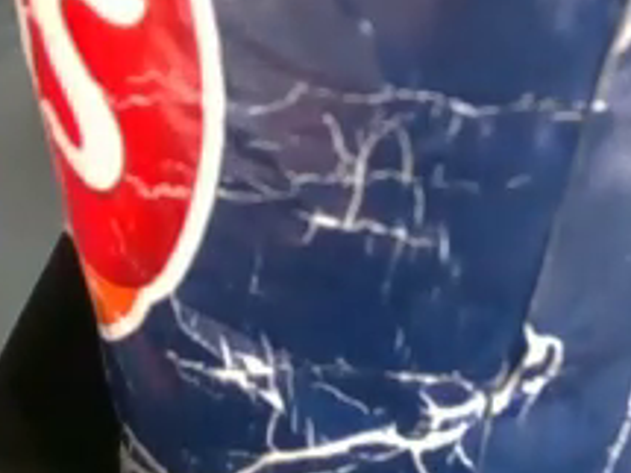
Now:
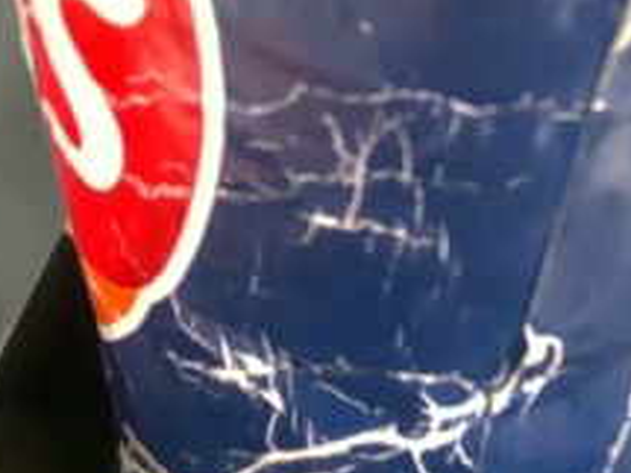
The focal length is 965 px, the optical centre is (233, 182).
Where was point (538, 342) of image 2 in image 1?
on the gripper
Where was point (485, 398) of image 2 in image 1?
on the gripper
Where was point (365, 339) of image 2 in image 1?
on the gripper
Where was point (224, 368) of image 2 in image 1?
on the gripper
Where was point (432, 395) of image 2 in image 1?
on the gripper
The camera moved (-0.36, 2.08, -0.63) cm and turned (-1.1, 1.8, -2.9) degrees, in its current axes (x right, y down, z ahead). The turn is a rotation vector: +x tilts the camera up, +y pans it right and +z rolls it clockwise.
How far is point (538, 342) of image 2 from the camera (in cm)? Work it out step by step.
In image 1: it moves with the camera, so can't triangulate
Depth: about 5.1 cm
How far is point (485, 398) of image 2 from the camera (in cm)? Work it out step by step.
In image 1: it moves with the camera, so can't triangulate
Depth: about 5.4 cm
